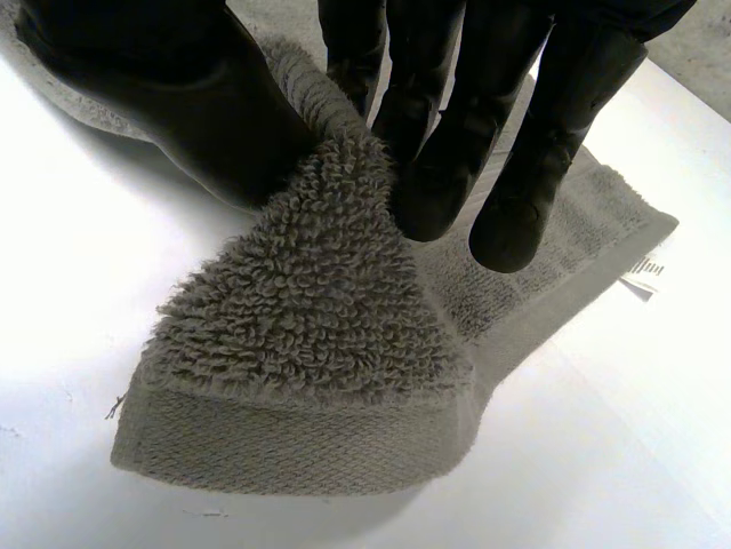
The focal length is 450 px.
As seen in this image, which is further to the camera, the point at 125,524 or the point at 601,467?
the point at 601,467

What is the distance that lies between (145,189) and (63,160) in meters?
0.034

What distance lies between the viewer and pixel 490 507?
0.164 metres

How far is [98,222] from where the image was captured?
17.5cm

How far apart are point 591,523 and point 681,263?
8.44 inches

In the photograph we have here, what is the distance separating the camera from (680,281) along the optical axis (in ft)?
0.964

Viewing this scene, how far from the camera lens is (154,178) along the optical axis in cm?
19.2

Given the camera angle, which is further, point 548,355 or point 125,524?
point 548,355

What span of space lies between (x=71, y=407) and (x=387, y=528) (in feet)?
0.357

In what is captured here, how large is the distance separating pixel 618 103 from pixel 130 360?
0.522 m

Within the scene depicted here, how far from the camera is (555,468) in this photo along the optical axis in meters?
0.183

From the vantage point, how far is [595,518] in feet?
0.576

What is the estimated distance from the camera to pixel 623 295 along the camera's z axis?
0.257m

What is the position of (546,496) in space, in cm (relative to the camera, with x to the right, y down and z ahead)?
(7.2, 8.8, 17.4)

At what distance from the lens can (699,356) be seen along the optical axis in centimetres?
25.6

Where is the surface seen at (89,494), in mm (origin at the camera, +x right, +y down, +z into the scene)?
(-79, 65, 130)

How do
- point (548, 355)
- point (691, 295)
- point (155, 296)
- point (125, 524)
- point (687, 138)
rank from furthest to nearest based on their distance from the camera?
point (687, 138) → point (691, 295) → point (548, 355) → point (155, 296) → point (125, 524)

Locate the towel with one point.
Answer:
(310, 344)
